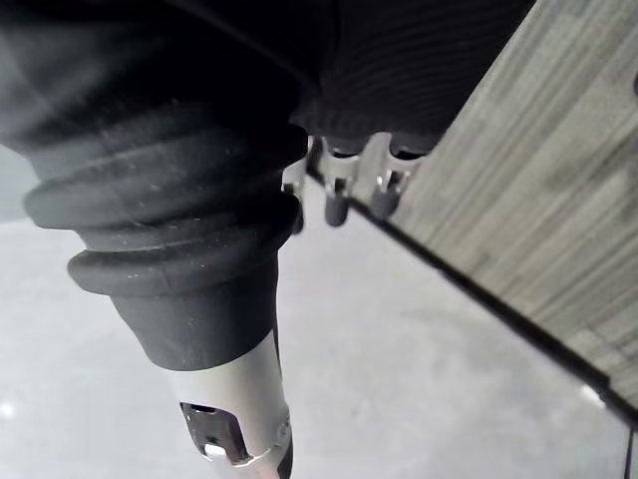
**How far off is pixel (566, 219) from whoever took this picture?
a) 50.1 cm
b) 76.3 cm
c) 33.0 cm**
a

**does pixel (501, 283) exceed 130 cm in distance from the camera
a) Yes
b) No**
b

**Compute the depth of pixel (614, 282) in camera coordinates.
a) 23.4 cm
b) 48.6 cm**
b

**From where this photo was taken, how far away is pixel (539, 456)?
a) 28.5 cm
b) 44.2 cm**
b

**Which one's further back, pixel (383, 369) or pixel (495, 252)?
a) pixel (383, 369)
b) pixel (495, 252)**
b

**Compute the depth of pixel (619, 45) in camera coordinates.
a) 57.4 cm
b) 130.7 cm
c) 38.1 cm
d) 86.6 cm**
c

